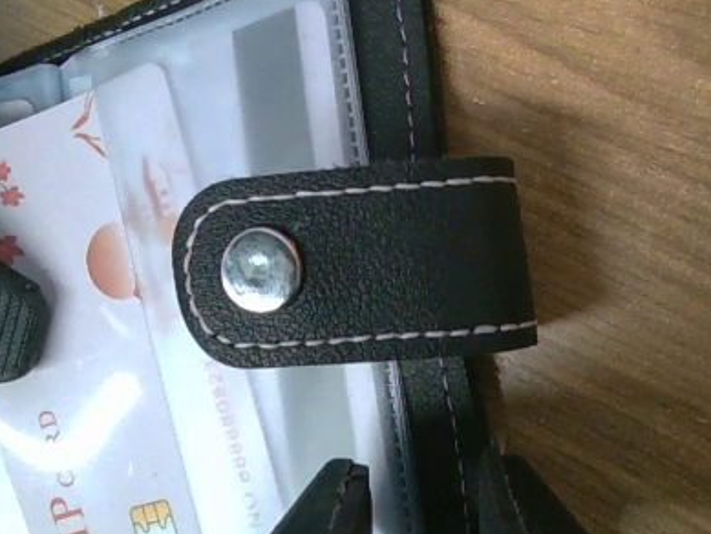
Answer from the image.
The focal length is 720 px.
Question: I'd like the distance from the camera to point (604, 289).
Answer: The camera is 8.7 centimeters from point (604, 289).

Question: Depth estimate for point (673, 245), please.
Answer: Close to 8.2 centimeters.

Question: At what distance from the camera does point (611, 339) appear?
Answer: It's about 8.7 centimeters away.

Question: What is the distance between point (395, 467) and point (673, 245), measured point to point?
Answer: About 4.7 centimeters apart.

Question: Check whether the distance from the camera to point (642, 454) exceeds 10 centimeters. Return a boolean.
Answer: False

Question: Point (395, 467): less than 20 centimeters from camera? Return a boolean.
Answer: True

